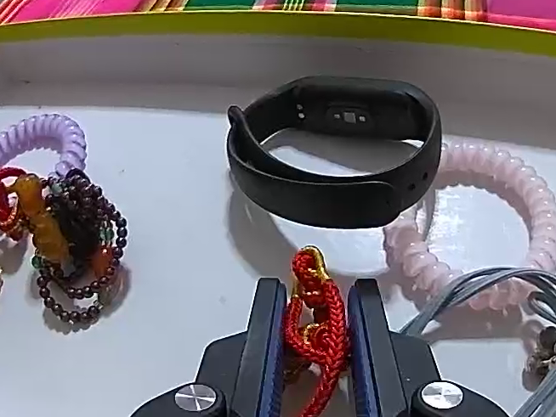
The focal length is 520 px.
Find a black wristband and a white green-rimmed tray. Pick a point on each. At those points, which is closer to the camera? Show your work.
Black wristband: pixel (327, 106), depth: about 16.5 cm
White green-rimmed tray: pixel (148, 87), depth: about 20.4 cm
Depths: 16.5 < 20.4
Closer to the camera: black wristband
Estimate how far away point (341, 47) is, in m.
0.175
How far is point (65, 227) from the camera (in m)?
0.139
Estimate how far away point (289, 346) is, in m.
0.112
